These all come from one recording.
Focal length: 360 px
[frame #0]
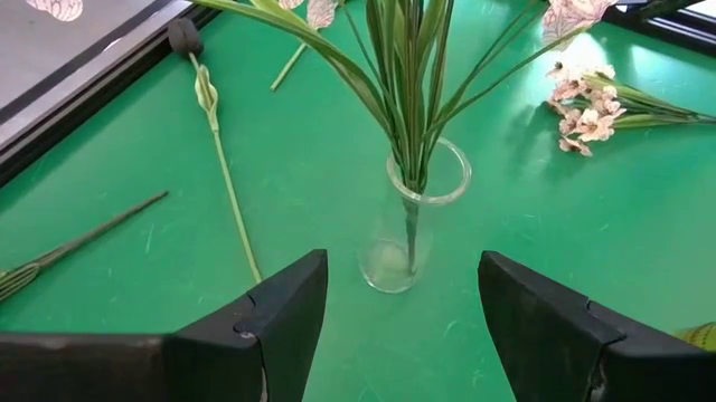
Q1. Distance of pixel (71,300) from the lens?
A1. 28.7 cm

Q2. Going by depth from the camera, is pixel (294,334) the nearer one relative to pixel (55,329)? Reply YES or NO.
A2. YES

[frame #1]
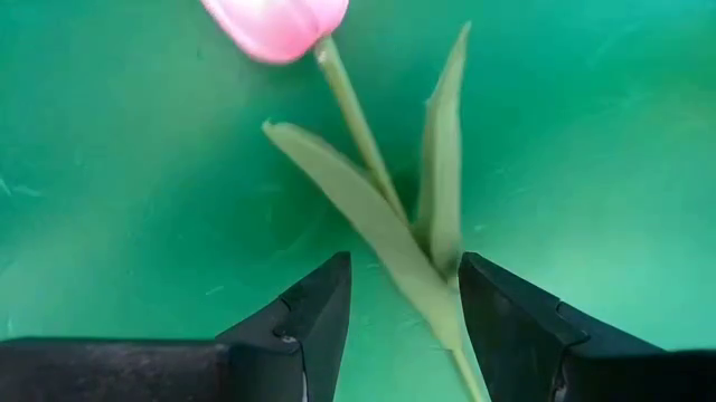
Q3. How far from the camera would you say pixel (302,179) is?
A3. 11.6 cm

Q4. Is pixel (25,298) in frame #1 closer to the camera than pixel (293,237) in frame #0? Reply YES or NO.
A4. YES

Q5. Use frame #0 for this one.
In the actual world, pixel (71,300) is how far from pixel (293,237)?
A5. 18.2 cm

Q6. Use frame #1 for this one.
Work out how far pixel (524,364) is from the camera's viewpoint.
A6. 6.4 cm

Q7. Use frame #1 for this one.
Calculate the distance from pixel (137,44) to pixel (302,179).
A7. 6.0 cm

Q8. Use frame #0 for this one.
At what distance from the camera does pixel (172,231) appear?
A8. 32.1 cm

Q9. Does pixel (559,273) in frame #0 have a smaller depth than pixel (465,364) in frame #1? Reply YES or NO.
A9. NO

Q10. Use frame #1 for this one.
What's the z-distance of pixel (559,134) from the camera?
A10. 12.5 cm

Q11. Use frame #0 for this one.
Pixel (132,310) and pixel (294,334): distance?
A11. 27.3 cm

